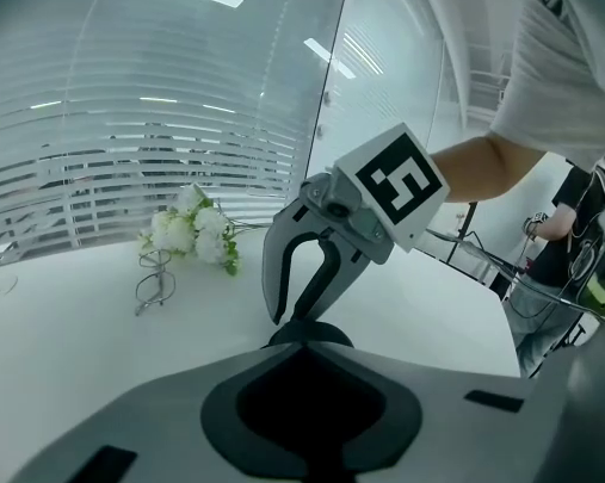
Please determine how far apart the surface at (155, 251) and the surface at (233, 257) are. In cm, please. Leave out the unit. 15.6
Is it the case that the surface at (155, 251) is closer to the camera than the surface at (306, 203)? No.
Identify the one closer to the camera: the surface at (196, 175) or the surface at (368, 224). surface at (368, 224)
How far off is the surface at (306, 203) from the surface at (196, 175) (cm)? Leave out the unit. 31.7
